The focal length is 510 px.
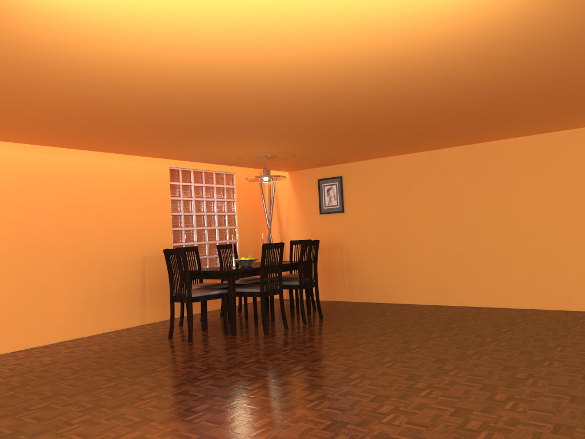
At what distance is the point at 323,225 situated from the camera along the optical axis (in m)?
6.51

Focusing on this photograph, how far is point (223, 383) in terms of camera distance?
302cm

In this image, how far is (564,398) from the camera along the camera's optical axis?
2.45 m

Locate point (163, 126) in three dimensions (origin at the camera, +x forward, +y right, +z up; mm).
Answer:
(3726, -952, 687)

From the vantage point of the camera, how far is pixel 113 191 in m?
5.19

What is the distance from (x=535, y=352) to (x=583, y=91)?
1.77 metres

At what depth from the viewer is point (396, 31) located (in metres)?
2.19

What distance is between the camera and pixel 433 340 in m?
3.85

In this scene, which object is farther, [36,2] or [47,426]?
[47,426]

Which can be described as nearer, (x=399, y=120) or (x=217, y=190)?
(x=399, y=120)

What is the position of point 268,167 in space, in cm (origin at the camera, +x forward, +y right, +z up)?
(630, -30, 64)

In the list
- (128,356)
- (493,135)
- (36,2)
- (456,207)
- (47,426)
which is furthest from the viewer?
(456,207)

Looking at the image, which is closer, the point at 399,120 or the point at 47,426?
the point at 47,426

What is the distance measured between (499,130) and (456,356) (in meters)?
2.30

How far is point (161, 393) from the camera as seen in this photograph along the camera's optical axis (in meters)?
2.89

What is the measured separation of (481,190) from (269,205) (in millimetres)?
2747

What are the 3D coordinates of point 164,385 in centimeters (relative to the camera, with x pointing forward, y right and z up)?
(305, -77, -100)

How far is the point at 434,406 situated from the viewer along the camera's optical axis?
96.3 inches

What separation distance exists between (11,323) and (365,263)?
3772mm

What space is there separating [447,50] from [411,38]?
0.28 meters

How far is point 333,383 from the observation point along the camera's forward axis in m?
2.91

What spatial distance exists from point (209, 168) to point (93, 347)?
2.70 m

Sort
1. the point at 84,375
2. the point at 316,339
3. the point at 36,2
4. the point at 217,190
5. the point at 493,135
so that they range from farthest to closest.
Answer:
the point at 217,190 → the point at 493,135 → the point at 316,339 → the point at 84,375 → the point at 36,2
